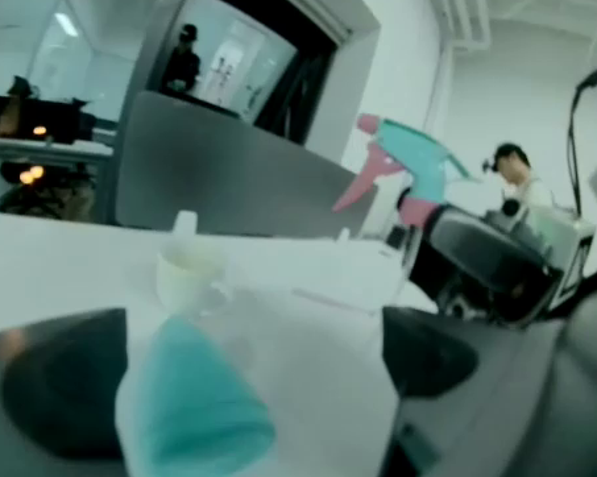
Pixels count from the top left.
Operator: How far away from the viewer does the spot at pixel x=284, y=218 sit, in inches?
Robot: about 19.9 in
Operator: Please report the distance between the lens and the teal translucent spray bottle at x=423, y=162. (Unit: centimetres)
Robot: about 11.2 cm
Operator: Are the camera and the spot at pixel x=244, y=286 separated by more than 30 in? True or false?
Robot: false
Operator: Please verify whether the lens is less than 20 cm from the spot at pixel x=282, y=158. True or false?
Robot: false
